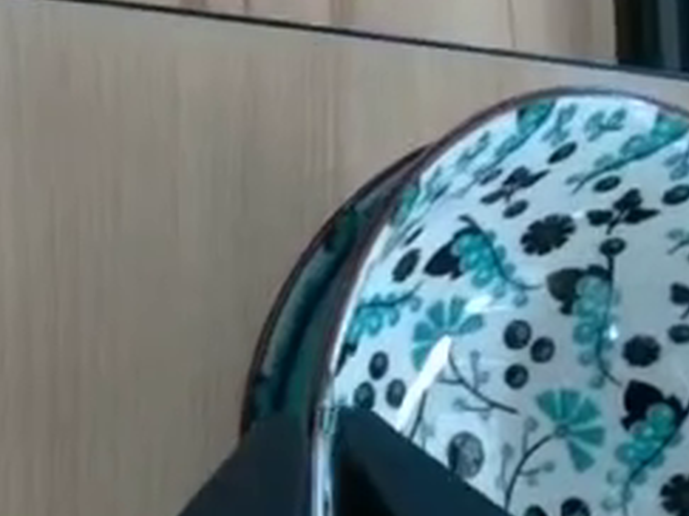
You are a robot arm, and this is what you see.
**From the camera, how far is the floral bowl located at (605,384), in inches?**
7.5

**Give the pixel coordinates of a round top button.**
No round top button visible.

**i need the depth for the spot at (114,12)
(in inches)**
8.0

